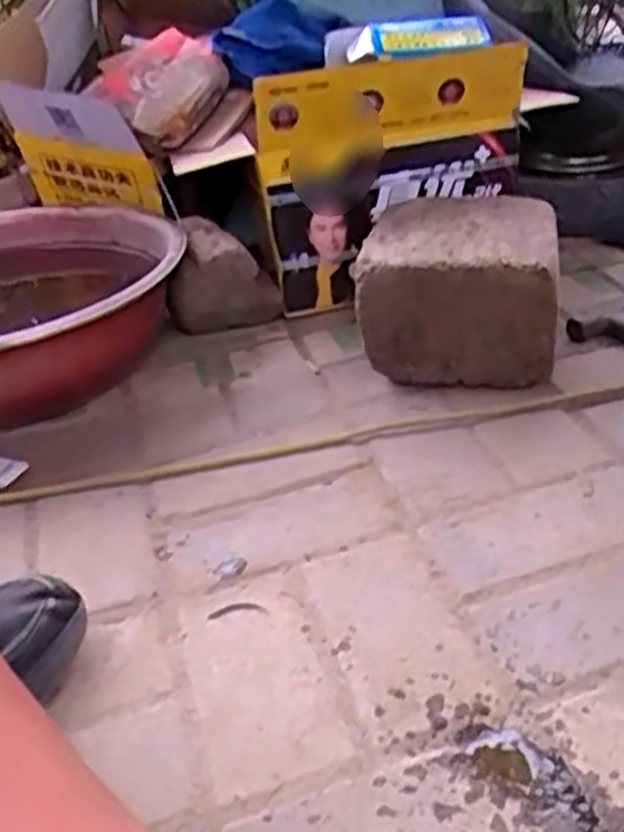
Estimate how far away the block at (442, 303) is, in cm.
89.0
